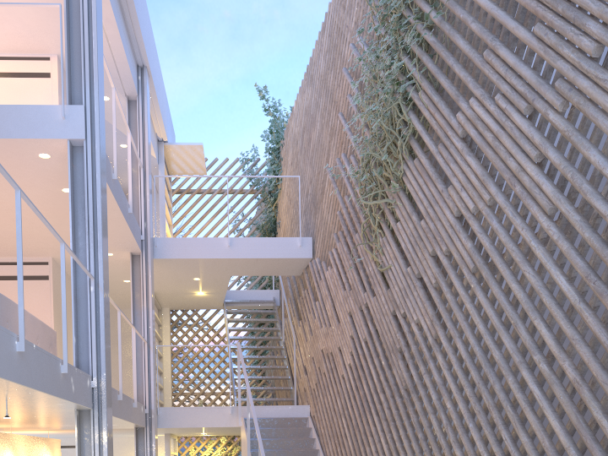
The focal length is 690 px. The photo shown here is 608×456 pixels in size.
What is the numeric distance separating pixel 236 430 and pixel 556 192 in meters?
4.27

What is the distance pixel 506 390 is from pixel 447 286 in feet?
2.00

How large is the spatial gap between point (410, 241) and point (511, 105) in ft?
3.23

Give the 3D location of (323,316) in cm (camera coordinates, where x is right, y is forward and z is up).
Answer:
(14, 520, -62)

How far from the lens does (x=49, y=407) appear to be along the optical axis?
127 inches

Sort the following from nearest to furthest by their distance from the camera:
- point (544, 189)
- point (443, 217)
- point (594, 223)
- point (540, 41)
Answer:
point (594, 223) < point (544, 189) < point (540, 41) < point (443, 217)

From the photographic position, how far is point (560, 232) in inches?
85.5

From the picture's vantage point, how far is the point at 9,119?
376cm

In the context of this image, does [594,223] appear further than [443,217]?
No

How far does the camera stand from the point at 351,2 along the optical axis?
16.8 feet

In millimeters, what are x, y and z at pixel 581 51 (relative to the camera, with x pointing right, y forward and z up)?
(760, 2225, 445)

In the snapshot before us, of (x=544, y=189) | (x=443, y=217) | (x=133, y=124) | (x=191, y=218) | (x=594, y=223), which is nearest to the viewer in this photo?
(x=594, y=223)

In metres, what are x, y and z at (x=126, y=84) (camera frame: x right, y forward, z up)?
(-1.31, 5.75, 0.98)

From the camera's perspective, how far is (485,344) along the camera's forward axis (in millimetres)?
2655

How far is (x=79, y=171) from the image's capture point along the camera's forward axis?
12.5ft

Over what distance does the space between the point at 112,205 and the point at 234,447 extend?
137 inches

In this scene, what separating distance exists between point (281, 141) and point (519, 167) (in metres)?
5.35

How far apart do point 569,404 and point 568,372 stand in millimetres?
88

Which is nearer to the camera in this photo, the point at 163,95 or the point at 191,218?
the point at 163,95

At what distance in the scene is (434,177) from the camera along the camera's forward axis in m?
3.19

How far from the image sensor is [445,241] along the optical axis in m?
2.99

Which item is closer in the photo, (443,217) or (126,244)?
(443,217)

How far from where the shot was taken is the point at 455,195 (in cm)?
295
